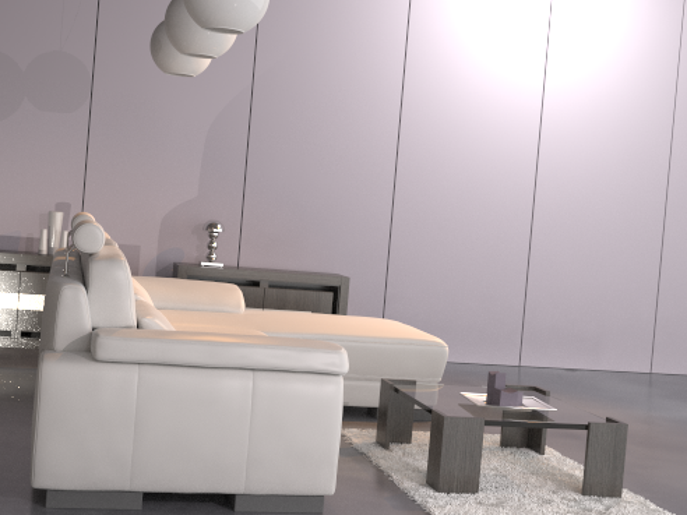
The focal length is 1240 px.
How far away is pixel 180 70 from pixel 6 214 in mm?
2268

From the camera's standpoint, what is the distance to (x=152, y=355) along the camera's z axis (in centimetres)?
377

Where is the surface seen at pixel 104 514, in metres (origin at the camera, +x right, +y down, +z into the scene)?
(-0.71, 0.77, 3.73)

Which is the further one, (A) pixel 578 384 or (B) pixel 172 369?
(A) pixel 578 384

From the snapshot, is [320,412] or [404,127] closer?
[320,412]

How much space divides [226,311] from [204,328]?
2.68 feet

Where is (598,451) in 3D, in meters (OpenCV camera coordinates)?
(0.92, 0.70, 4.41)

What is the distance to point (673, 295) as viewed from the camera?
8738mm

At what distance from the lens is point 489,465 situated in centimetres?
485

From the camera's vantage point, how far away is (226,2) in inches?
167

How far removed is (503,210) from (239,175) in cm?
182

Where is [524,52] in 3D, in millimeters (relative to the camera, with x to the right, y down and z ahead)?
(1237, -1403, 8403)

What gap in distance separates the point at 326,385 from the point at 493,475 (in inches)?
43.2

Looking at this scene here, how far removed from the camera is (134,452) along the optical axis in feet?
12.4

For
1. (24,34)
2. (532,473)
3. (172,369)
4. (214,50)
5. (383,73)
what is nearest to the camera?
(172,369)

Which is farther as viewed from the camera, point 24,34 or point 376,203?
point 376,203

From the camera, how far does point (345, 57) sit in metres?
8.14

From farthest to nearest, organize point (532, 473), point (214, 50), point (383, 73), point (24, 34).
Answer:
1. point (383, 73)
2. point (24, 34)
3. point (214, 50)
4. point (532, 473)

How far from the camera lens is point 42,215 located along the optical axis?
7.79 meters

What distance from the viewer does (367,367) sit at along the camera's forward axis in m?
5.79

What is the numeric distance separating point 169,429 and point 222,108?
447 cm

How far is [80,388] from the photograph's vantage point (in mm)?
3723

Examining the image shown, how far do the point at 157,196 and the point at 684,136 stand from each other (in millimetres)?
3722
